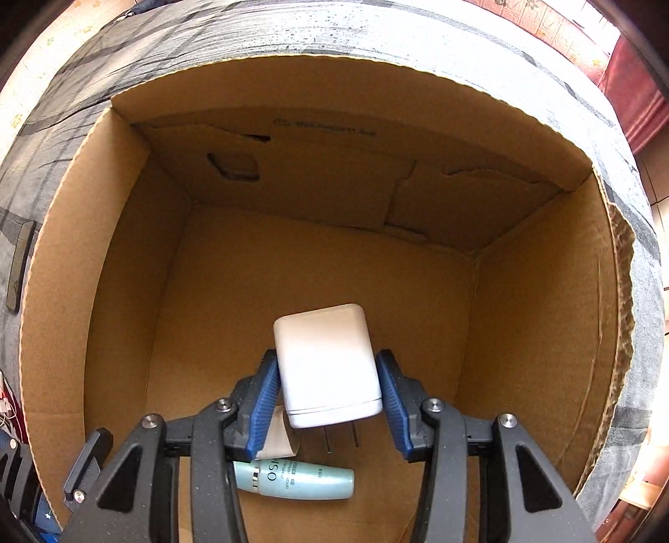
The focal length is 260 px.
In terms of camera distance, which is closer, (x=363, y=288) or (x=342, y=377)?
(x=342, y=377)

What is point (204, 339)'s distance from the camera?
151 mm

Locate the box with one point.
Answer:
[105, 272]

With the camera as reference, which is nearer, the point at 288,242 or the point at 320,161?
the point at 320,161

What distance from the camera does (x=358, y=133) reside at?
0.279 feet

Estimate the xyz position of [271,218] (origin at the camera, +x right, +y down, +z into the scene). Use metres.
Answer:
(-0.039, -0.048, 0.164)

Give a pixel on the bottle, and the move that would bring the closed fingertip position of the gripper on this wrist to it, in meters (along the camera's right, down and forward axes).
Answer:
(301, 478), offset (-0.016, 0.067, -0.016)

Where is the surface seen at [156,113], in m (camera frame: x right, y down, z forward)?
(-0.080, -0.081, 0.077)

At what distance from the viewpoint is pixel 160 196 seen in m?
0.125

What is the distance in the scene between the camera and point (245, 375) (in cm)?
14.7

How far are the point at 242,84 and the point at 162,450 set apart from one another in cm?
12.4

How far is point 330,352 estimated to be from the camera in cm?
10.4

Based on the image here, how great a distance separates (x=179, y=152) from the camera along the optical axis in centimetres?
10.8

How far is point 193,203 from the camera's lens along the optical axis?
162 mm

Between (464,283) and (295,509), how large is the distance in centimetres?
19.5

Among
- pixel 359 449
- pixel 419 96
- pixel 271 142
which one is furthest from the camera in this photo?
pixel 359 449

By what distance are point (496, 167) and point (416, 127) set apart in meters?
0.036

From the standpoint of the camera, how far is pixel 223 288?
6.18 inches

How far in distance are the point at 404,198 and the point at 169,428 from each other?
0.462ft

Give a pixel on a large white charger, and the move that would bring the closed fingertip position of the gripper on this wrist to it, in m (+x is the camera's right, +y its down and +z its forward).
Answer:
(328, 368), offset (-0.001, -0.005, -0.028)
